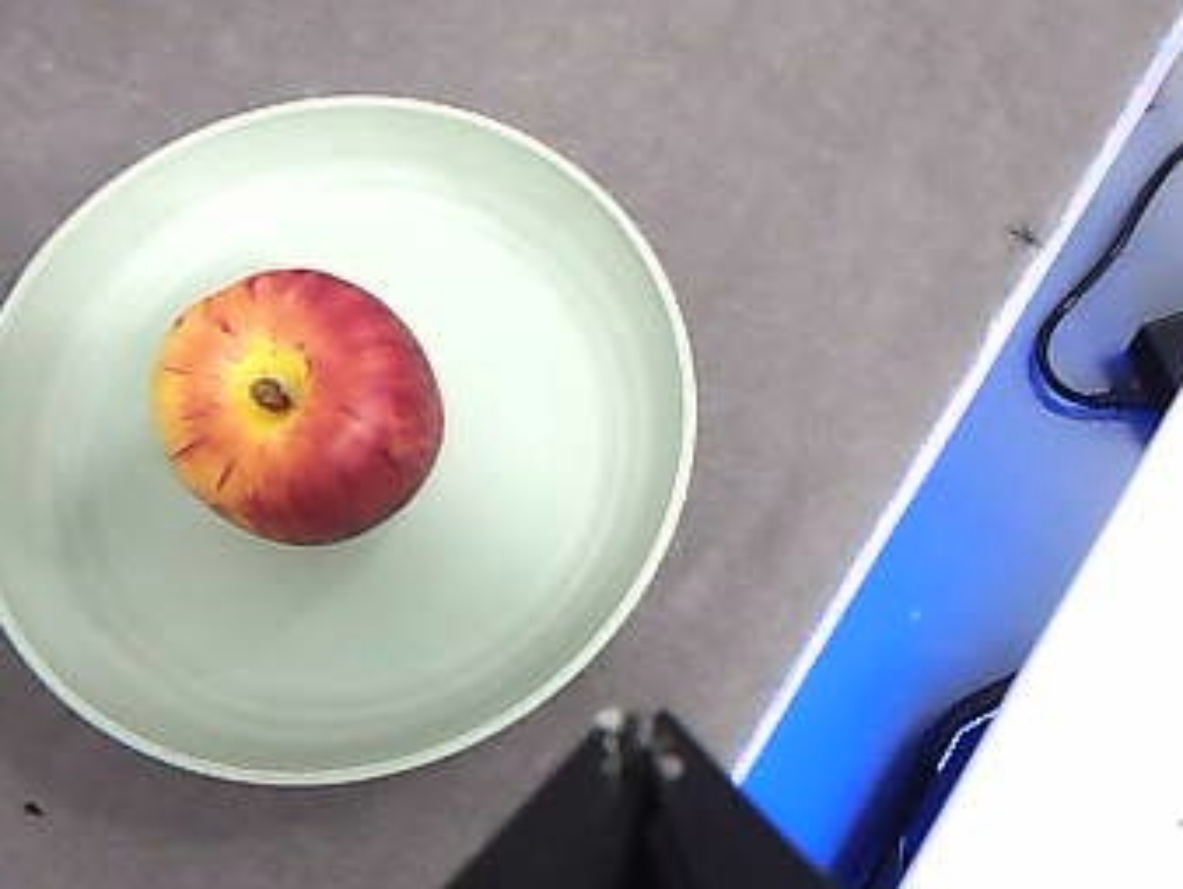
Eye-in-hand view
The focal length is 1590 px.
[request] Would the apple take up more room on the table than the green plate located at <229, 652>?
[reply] No
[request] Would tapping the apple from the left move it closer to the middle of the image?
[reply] Yes
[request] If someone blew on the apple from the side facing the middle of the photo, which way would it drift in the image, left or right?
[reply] Left
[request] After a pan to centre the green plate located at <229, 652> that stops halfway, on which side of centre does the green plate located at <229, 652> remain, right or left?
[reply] Left
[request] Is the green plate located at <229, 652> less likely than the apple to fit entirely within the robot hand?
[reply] Yes
